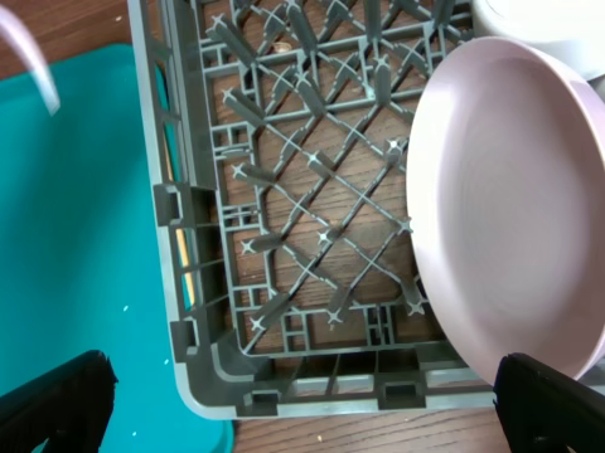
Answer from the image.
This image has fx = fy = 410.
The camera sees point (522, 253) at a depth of 8.7 in.
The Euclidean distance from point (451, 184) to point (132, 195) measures 11.3 in.
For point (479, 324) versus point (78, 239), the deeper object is point (78, 239).
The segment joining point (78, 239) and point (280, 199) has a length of 8.3 in.
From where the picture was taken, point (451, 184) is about 10.8 in away.
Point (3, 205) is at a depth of 16.7 in.
